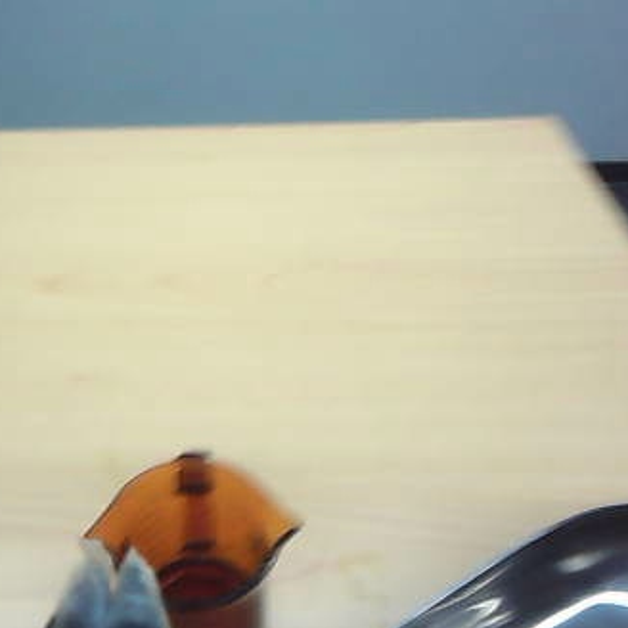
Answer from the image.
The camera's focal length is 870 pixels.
With respect to the gripper, is the shiny metal bowl at pixel (588, 609) located on the left or on the right?
right

How far apart sideways are the gripper tips and the red-orange cup at pixel (196, 560), and in what direction (cm)?
right 0.5 cm

Would moving the gripper 30 cm in its pointing direction leave it still before the shiny metal bowl at pixel (588, 609)? Return a boolean.
false

Measure how far the shiny metal bowl at pixel (588, 609) sits above or below the gripper's centerline in the wrist view. (in cm)
down 17.4 cm

